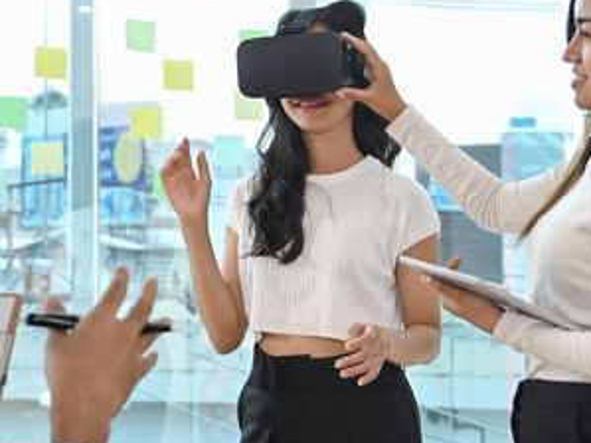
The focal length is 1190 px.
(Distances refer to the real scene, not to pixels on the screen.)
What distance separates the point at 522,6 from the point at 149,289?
2758 millimetres

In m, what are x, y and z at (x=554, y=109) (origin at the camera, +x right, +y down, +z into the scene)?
(0.79, -0.34, 3.70)

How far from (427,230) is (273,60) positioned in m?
0.46

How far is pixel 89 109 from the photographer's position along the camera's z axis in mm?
3557

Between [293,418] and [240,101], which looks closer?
[293,418]

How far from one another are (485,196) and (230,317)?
1.96 ft

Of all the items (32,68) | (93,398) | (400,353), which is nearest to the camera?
(93,398)

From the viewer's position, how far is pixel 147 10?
3.59m

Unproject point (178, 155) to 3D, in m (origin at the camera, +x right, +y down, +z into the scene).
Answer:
(-0.23, -0.13, 2.32)

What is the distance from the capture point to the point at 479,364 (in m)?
3.68

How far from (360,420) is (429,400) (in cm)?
152

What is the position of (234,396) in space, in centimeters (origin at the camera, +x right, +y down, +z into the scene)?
(-19, 53, 365)

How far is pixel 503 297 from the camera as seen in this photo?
172 cm

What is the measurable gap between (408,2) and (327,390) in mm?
1806

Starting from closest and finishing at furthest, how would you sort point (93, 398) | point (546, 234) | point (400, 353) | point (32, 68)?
point (93, 398)
point (546, 234)
point (400, 353)
point (32, 68)

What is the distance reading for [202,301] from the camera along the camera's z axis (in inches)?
94.7

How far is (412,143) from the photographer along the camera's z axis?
216cm

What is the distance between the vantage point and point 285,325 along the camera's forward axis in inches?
90.6

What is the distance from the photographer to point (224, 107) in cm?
362

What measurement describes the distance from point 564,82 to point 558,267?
78.6 inches

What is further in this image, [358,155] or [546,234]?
[358,155]

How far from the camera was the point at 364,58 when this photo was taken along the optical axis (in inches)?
87.5

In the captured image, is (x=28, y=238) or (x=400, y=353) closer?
(x=400, y=353)
